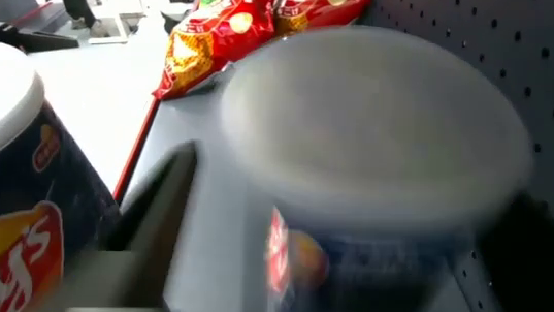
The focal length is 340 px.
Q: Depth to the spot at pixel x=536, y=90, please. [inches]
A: 7.4 in
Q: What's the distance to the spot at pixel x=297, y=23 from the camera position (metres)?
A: 0.488 m
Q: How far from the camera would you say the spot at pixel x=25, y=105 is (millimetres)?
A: 86 mm
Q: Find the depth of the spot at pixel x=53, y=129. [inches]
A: 4.0 in
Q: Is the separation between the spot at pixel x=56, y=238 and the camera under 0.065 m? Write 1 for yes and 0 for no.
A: 0
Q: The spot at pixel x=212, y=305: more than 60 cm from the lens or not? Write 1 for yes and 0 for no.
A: 0
